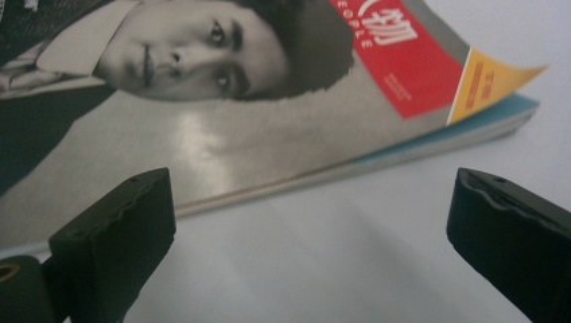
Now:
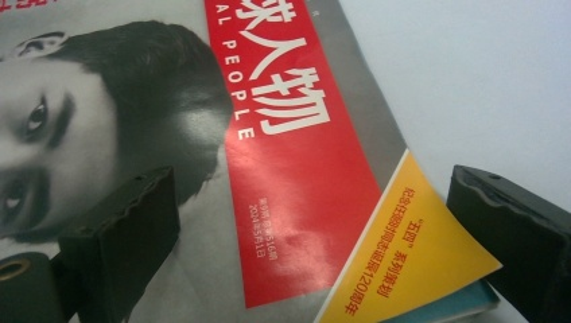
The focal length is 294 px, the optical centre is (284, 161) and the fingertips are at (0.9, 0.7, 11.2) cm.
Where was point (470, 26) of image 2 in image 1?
out of view
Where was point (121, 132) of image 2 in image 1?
[283, 42]
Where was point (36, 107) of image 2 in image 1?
[213, 28]
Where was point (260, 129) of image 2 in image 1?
[374, 42]
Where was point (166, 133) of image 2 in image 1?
[312, 44]
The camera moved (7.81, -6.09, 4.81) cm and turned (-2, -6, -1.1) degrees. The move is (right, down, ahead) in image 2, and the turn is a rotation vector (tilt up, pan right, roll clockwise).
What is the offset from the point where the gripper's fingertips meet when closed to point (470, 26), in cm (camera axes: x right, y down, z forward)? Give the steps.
Same point in image 1: out of view, so can't triangulate
Depth by eye: about 13.8 cm
Right of the camera = (x - centre x) * depth / focal length = (470 - 284) * 13.8 / 294 = 8.7 cm
Down from the camera = (y - centre y) * depth / focal length = (26 - 161) * 13.8 / 294 = -6.3 cm
From the fingertips = (right, down, depth) - fingertips = (8.7, -6.3, 13.8) - (0.9, 0.7, 11.2) = (7.8, -7.0, 2.6) cm
Would closing now pinch that exact spot? no
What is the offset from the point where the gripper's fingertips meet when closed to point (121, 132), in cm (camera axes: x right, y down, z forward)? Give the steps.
Same point in image 1: (283, 42)
Lens distortion: small
Corrected for the turn = (283, 42) rotated by (2, 6, 1.1) degrees = (317, 29)
Parallax in x = 317 - 121 = 196 px
Pixels from centre = 317 - 284 = 33 px
Depth = (focal length * move right - pixels from centre * move ahead) / parallax = (294 * 7.81 - 33 * 4.81) / 196 = (2296.14 - 158.73) / 196 = 2137.41 / 196 = 10.9 cm
Right of the camera = (x - centre x) * depth / focal length = (121 - 284) * 10.9 / 294 = -6.0 cm
Down from the camera = (y - centre y) * depth / focal length = (132 - 161) * 10.9 / 294 = -1.1 cm
From the fingertips = (right, down, depth) - fingertips = (-6.0, -1.1, 10.9) - (0.9, 0.7, 11.2) = (-6.9, -1.8, -0.3) cm
Would closing now pinch that exact spot? no
